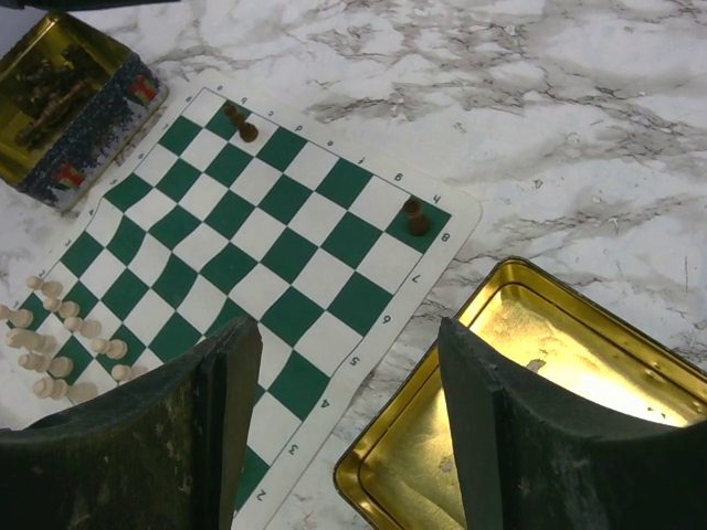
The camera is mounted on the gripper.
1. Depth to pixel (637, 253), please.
31 centimeters
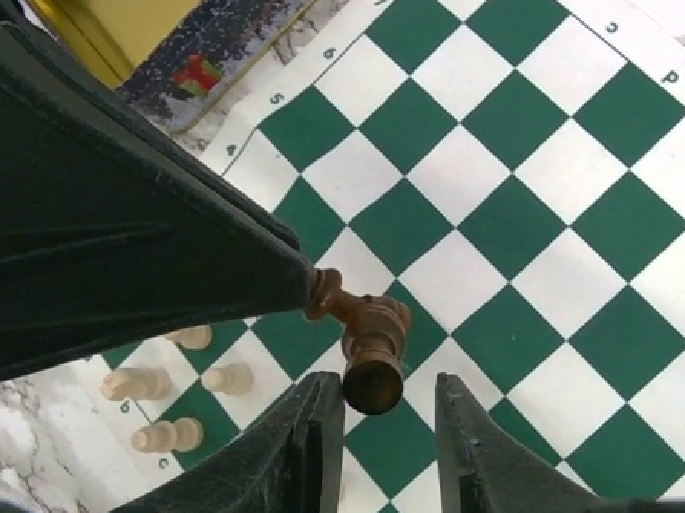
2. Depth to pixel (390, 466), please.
30 centimeters
